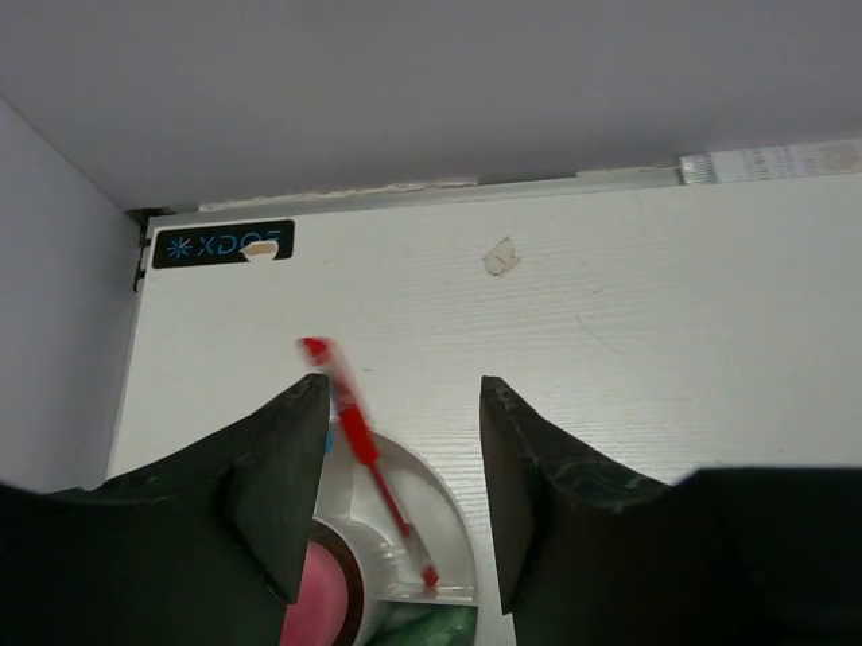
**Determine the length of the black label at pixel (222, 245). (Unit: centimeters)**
11.1 centimeters

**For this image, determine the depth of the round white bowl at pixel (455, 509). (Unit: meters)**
0.316 meters

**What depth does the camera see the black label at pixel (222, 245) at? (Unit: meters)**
0.405 meters

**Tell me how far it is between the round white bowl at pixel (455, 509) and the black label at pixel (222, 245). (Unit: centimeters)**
26.0 centimeters

